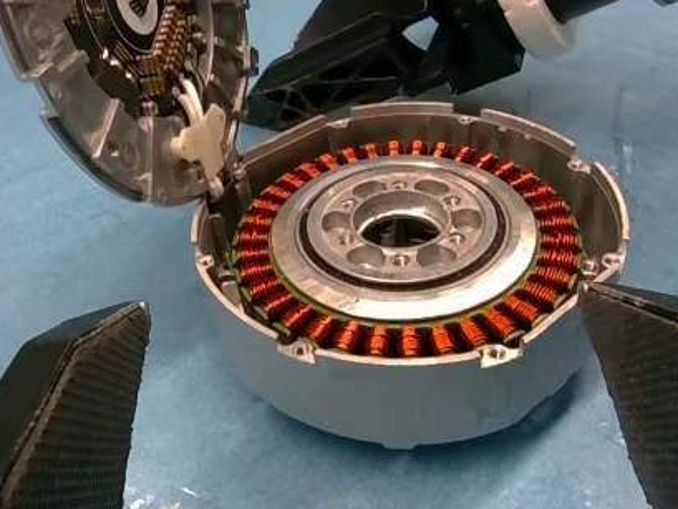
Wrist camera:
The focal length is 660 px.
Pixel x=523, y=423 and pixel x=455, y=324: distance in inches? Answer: 1.2in
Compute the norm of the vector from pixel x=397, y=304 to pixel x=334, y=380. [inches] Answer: 0.9in
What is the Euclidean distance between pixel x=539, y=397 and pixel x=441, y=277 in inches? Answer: 1.2in
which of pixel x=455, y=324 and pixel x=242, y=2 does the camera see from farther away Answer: pixel x=242, y=2
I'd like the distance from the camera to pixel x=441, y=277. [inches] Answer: 5.5in
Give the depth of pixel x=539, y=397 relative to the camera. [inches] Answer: 5.2in
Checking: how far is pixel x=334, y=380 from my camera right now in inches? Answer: 4.8in
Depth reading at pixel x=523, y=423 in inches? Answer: 5.8in
